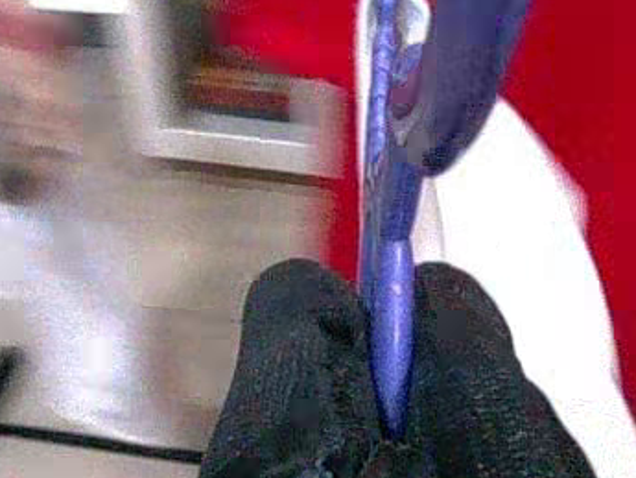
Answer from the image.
[request] camera to the spot at column 507, row 454 distance pls
[reply] Close to 6.0 cm.
[request] How far does the spot at column 373, row 270 lie from the point of view of this shot?
[reply] Roughly 8.0 cm from the viewpoint.
[request] For this image, determine the depth of the spot at column 382, row 357.
[reply] Around 7.4 cm.
